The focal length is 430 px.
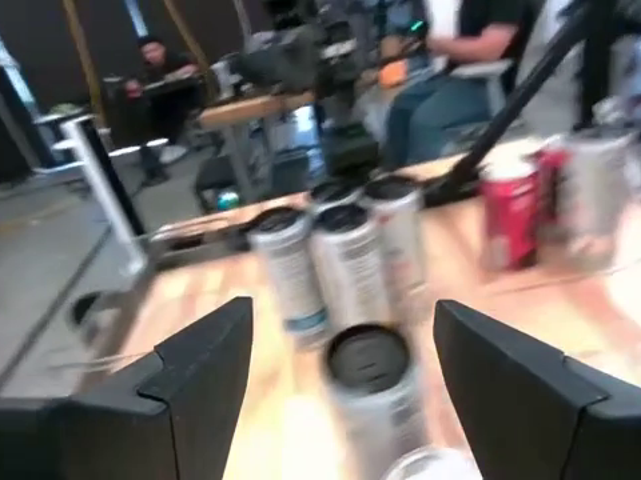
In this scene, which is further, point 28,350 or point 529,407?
point 28,350

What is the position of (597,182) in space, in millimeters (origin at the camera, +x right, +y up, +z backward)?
(279, 58, -441)

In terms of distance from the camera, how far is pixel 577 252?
0.490 m

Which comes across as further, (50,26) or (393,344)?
(50,26)

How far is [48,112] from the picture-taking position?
3665 millimetres

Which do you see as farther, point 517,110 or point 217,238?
point 217,238

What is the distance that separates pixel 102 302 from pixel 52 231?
11.484 feet

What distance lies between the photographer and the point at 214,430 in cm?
7.5

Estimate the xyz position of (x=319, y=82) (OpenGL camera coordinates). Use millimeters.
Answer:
(-1, 176, -483)

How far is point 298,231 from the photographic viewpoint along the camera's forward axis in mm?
422

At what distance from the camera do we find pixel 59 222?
367.6cm

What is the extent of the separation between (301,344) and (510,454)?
1.360 ft

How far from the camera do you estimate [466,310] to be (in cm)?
9.8

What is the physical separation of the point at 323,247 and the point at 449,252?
0.259 meters

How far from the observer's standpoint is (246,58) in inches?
18.49

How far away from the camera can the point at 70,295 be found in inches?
97.89

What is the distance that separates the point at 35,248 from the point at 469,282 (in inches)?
142.26
